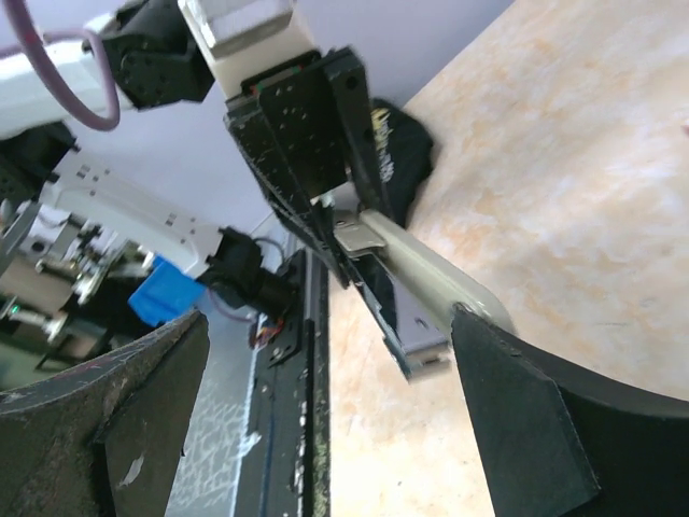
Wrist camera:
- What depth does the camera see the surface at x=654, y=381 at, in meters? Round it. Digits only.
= 0.25
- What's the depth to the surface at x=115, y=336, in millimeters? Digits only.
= 2841
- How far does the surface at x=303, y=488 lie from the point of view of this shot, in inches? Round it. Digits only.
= 17
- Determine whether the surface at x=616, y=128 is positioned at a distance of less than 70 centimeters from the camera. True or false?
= True.
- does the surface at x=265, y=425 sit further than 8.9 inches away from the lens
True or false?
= True.
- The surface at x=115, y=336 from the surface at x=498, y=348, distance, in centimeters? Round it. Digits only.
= 320
